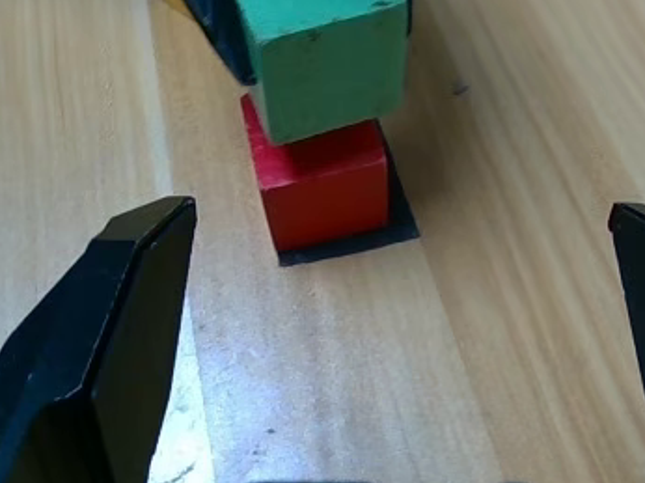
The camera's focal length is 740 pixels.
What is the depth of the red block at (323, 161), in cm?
23.0
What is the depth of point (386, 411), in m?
0.222
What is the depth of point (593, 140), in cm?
27.1
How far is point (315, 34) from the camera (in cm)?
18.9
